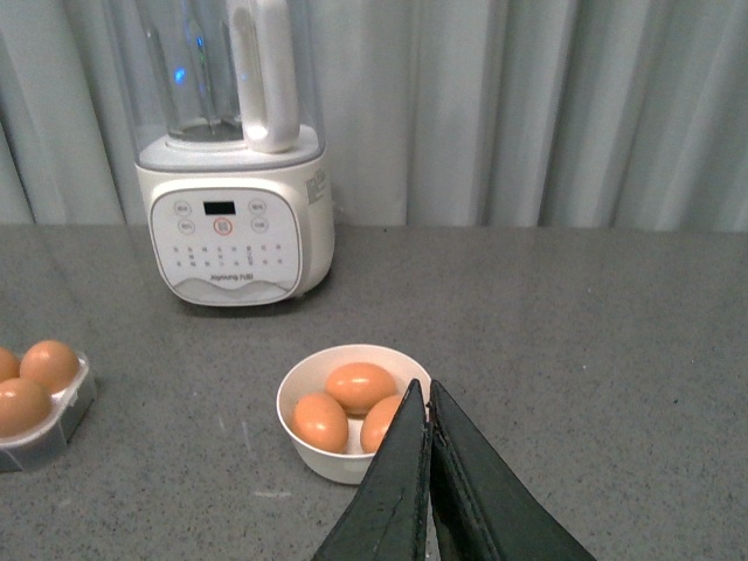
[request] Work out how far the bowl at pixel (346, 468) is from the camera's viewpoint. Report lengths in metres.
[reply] 0.318 metres
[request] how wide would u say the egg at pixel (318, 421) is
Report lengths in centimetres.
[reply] 4.2 centimetres
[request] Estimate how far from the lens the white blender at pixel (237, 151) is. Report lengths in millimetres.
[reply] 471 millimetres
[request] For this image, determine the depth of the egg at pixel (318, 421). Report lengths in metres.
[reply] 0.337 metres
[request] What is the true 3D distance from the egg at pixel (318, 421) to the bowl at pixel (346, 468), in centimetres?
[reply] 3.9 centimetres
